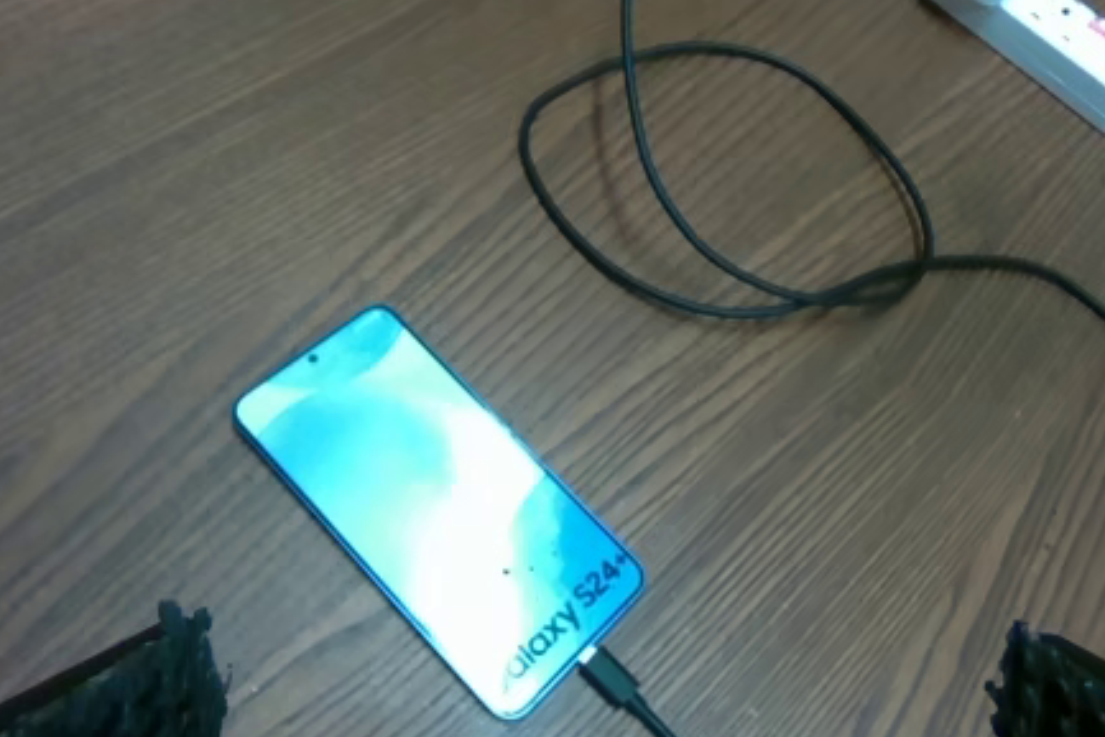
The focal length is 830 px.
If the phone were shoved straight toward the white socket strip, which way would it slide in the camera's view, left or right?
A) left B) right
B

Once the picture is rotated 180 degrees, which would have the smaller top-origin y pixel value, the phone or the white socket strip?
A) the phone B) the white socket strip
A

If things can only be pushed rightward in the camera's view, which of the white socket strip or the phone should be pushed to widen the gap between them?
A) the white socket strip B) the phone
A

